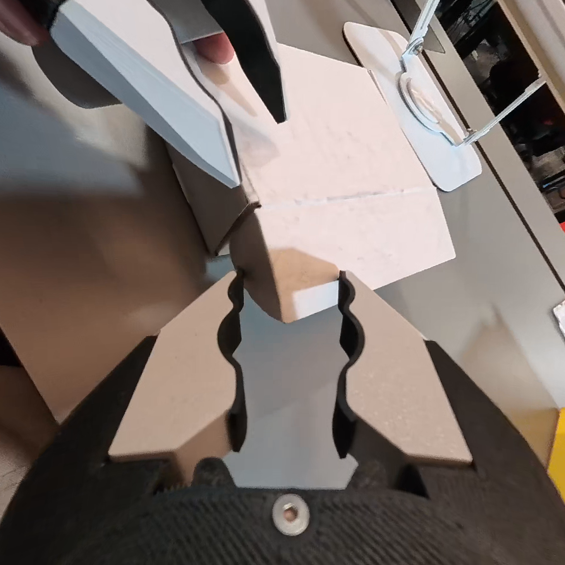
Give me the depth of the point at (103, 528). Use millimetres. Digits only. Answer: 47
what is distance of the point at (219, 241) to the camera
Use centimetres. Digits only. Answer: 16.2
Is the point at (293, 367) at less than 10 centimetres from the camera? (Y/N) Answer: N
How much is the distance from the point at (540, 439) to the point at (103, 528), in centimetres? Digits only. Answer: 37.8
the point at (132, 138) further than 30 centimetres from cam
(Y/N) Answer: N
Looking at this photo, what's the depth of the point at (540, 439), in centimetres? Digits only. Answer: 28.0
